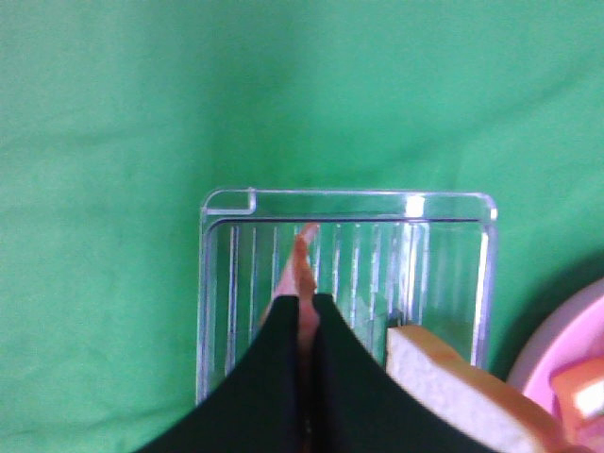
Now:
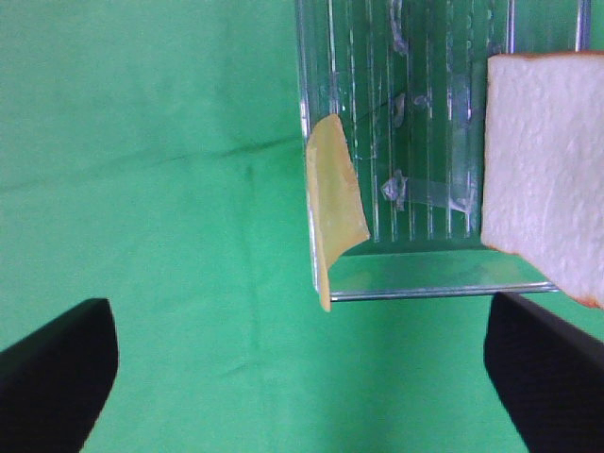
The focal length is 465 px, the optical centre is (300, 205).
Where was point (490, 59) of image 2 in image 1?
[391, 330]
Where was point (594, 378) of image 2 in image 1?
on the gripper
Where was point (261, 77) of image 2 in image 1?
[149, 336]
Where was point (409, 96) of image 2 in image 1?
hidden
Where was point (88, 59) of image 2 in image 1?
out of view
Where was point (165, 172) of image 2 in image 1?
out of view
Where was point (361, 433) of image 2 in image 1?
out of view
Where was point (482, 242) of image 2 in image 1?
out of view
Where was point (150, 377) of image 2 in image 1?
out of view
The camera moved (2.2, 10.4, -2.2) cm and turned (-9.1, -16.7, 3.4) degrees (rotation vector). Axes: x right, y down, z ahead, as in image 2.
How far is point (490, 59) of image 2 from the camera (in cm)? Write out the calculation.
In image 1: (391, 330)
Lens distortion: small
Without the rotation = (391, 330) rotated by (9.1, 16.7, -3.4) degrees = (546, 252)
Disparity in y = 252 - 59 = 193 px
Pixels from centre = 252 - 205 = 47 px
Depth = (focal length · move down - pixels from centre · move ahead) / disparity = (465 · 10.4 - 47 · (-2.2)) / 193 = (4836 - (-103.4)) / 193 = 4939.4 / 193 = 25.6 cm
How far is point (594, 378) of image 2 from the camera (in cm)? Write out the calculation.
In image 1: it moves with the camera, so can't triangulate
Depth ≈ 8.2 cm
